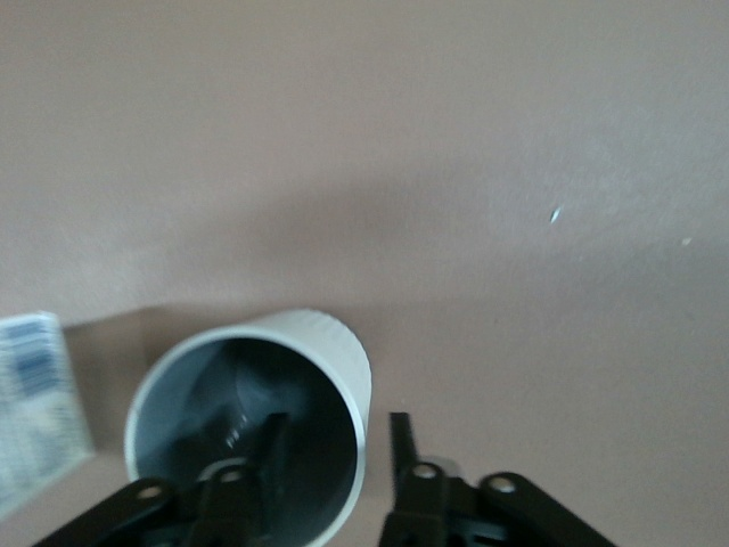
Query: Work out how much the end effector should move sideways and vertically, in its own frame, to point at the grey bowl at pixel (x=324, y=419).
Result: left: 0.011 m, down: 0.022 m
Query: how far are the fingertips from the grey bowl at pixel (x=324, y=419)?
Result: 0.065 m
